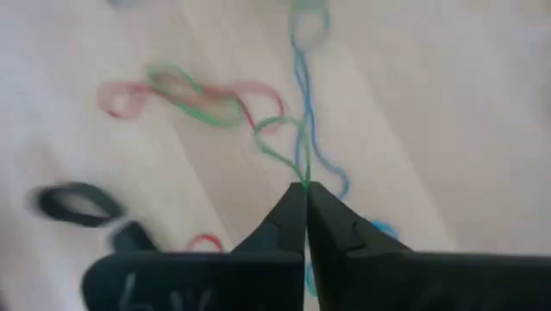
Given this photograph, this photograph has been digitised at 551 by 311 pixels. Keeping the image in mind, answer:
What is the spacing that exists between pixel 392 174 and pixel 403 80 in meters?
0.068

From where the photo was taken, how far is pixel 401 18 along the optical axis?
19.9 centimetres

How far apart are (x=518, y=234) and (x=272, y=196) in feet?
0.561

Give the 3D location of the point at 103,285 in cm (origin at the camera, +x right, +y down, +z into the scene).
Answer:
(-2.1, 1.6, 3.4)

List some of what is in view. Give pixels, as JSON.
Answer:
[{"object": "green band", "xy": [276, 142]}]

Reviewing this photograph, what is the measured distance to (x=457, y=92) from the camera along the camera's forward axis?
195mm

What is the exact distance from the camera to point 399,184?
0.644ft

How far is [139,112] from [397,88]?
193mm

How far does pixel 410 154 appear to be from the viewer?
0.196 metres

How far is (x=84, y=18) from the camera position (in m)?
0.218

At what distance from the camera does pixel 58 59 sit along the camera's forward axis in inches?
8.60

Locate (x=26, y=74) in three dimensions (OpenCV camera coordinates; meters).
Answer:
(-0.201, -0.065, 0.220)

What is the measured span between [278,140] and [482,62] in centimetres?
15.4

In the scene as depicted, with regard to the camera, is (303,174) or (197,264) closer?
(197,264)

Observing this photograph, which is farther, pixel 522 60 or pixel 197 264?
pixel 522 60

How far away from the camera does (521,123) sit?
191 mm

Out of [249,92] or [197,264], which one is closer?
[197,264]

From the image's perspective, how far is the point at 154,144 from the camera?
21.1 cm
